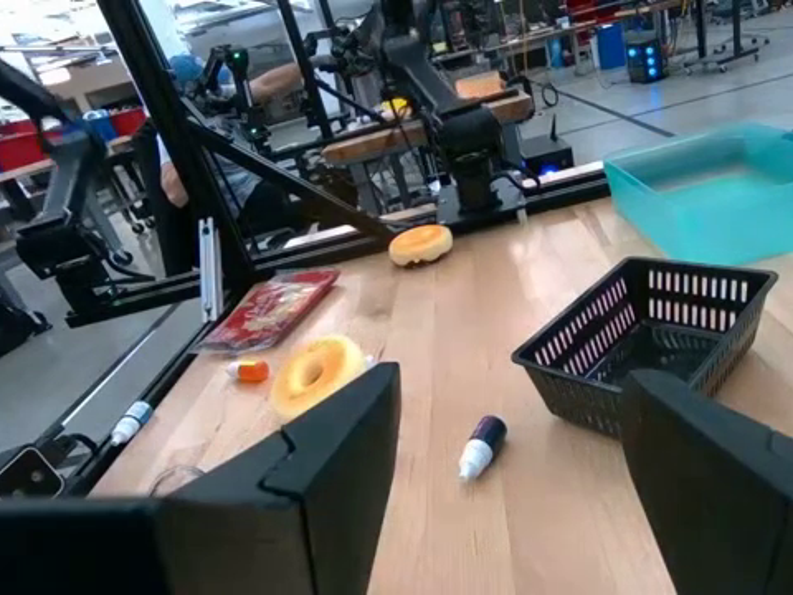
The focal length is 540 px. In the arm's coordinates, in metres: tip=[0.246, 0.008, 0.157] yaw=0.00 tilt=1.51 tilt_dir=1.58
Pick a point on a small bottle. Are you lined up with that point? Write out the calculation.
Small bottle: at (486, 438)
Going straight down, the gripper lands: below the image
Gap right in the image ≈ -0.036 m
Gap up in the image ≈ 0.178 m
Image right, in the arm's axes = (cos(yaw), sin(yaw)) = (cos(0.00), sin(0.00)) = (1.000, 0.000)
Image up, in the arm's axes = (-sin(yaw), cos(yaw)) = (0.000, 1.000)
Move = gap right · image right + gap up · image up = -0.036 · (1.000, 0.000) + 0.178 · (0.000, 1.000) = (-0.036, 0.178) m
Goal = tip + move = (0.246, 0.008) + (-0.036, 0.178) = (0.210, 0.186) m
Distance to move = √((-0.036)² + 0.178²) = 0.182 m
Lined up (within 0.02 m)? 0.182 ≥ 0.02, so no
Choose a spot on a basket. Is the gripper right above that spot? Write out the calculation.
Basket: at (666, 316)
Going straight down, the gripper lands: below the image
Gap right in the image ≈ 0.111 m
Gap up in the image ≈ 0.281 m
Image right, in the arm's axes = (cos(yaw), sin(yaw)) = (cos(0.00), sin(0.00)) = (1.000, 0.000)
Image up, in the arm's axes = (-sin(yaw), cos(yaw)) = (0.000, 1.000)
Move = gap right · image right + gap up · image up = 0.111 · (1.000, 0.000) + 0.281 · (0.000, 1.000) = (0.111, 0.281) m
Goal = tip + move = (0.246, 0.008) + (0.111, 0.281) = (0.357, 0.289) m
Distance to move = √(0.111² + 0.281²) = 0.302 m
Lined up (within 0.02 m)? 0.302 ≥ 0.02, so no
